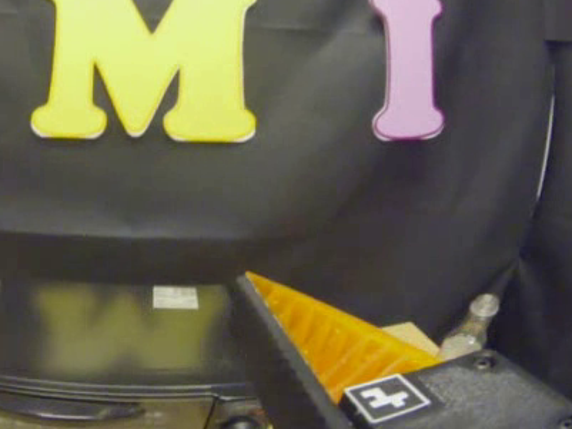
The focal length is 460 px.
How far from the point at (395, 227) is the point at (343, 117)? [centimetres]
approximately 26.6 cm

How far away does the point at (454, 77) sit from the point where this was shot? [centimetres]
approximately 81.1 cm

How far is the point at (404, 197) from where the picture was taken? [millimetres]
approximately 849 mm

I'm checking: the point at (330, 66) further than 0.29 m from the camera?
yes

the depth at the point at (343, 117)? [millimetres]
approximately 753 mm

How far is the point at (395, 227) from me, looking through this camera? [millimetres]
approximately 864 mm

